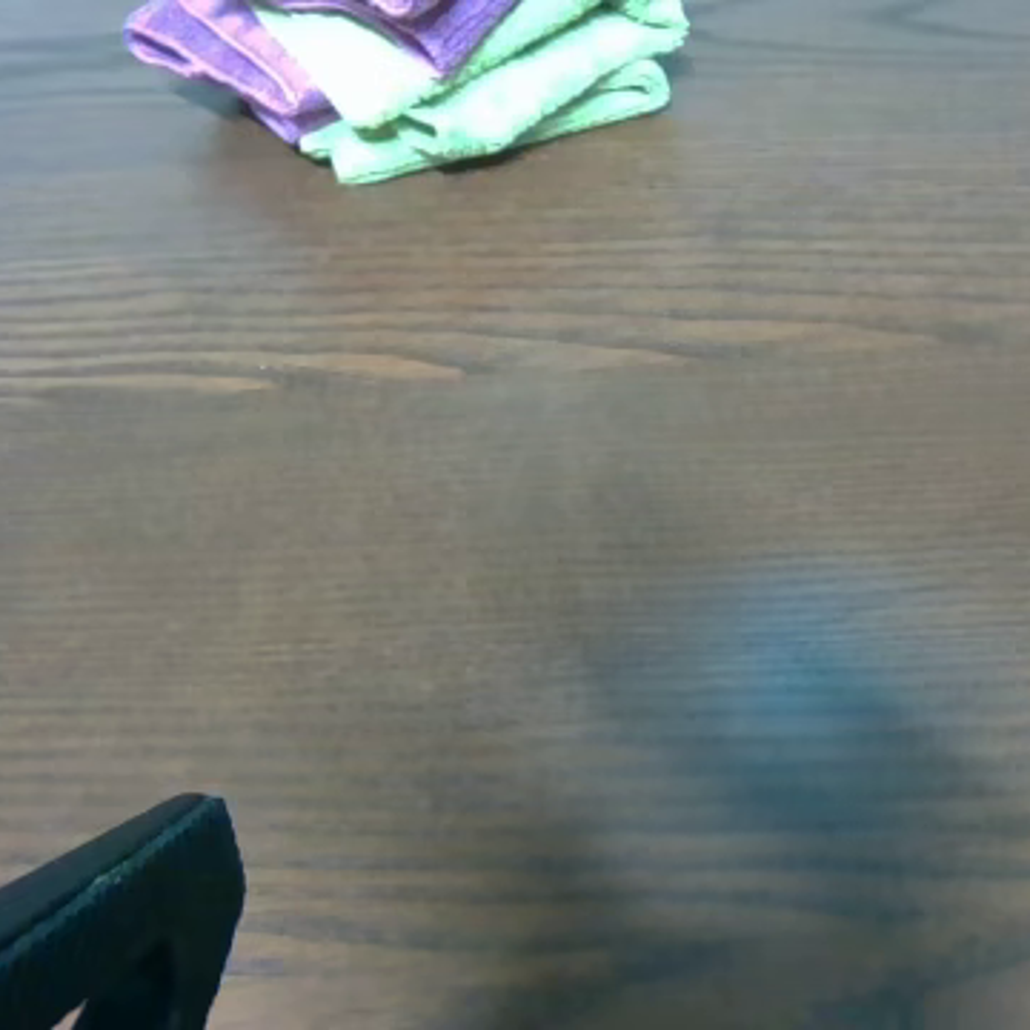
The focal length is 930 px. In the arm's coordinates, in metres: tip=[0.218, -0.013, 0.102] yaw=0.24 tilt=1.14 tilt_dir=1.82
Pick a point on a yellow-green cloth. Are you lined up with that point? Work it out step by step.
Yellow-green cloth: pixel (462, 130)
Where the gripper would land if lowered straight down: below the picture
Offset right in the picture ≈ -0.080 m
Offset up in the picture ≈ 0.321 m
Picture right, in the arm's axes = (cos(yaw), sin(yaw)) = (cos(0.24), sin(0.24)) = (0.971, 0.238)
Picture up, in the arm's axes = (-sin(yaw), cos(yaw)) = (-0.238, 0.971)
Move = offset right × picture right + offset up × picture up = -0.080 × (0.971, 0.238) + 0.321 × (-0.238, 0.971) = (-0.154, 0.293) m
Goal = tip + move = (0.218, -0.013) + (-0.154, 0.293) = (0.064, 0.280) m
Length of the move = √((-0.154)² + 0.293²) = 0.331 m
Lined up (within 0.02 m)? 0.331 ≥ 0.02, so no
